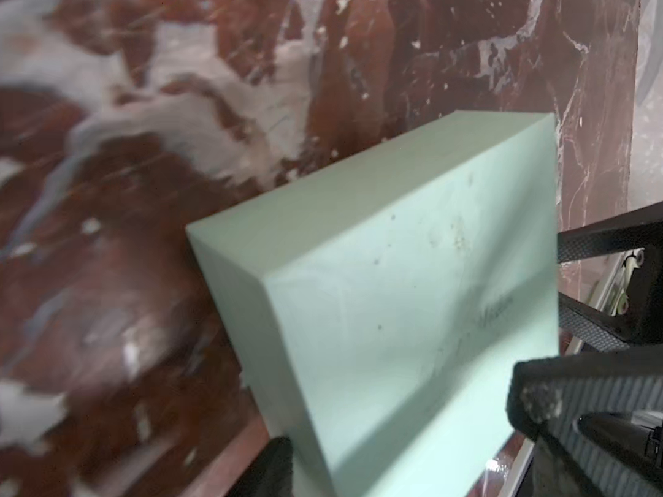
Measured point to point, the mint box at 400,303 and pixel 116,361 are 2.2 in apart.
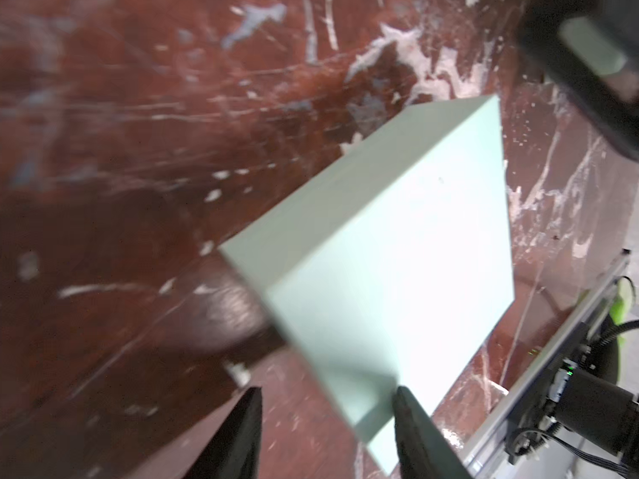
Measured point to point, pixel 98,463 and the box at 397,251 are 4.0 in apart.
